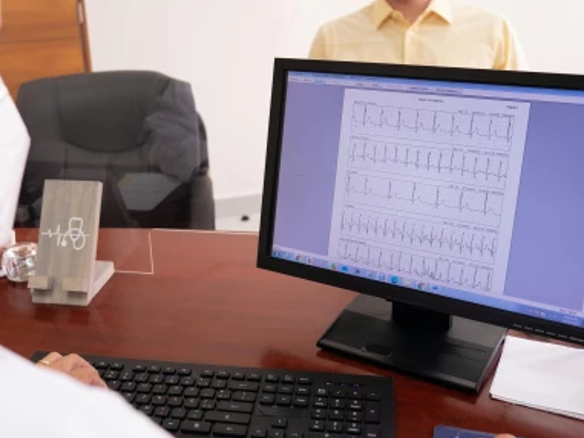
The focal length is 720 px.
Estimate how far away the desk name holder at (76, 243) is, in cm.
123.3
